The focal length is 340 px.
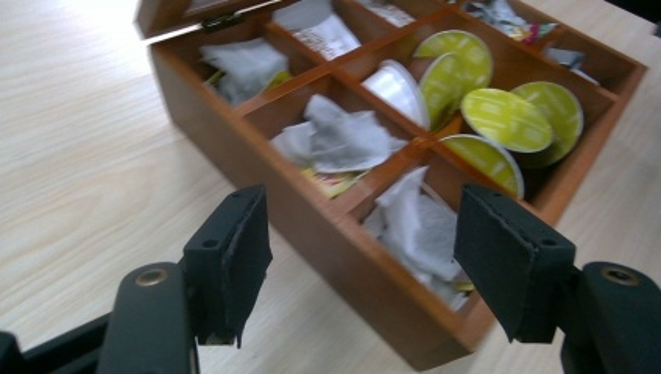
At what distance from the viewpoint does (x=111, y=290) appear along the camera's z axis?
151mm

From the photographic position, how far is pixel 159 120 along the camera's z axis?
0.686ft

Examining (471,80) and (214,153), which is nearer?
(214,153)

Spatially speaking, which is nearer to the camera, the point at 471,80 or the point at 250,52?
the point at 250,52

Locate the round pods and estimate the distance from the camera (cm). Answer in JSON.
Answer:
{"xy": [505, 117], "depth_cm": 19.5}

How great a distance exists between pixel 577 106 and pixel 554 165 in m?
0.037

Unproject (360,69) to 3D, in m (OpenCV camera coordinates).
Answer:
(0.017, -0.068, 0.195)

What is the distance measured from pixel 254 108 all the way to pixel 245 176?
3.5 cm

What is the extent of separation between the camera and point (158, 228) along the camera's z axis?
0.559 feet

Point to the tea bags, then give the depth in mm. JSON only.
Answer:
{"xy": [339, 141], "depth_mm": 152}

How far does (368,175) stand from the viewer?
13.9 cm

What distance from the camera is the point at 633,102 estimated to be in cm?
30.5

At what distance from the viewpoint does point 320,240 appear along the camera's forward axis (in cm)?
14.2

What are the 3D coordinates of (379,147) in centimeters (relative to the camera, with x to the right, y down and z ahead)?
(2.1, -1.7, 14.7)

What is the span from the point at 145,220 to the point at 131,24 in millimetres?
179

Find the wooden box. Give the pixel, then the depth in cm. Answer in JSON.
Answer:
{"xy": [328, 234], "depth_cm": 13.3}

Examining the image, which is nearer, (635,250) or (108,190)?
(108,190)

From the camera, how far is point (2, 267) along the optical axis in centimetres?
15.0

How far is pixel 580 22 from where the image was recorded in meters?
0.395
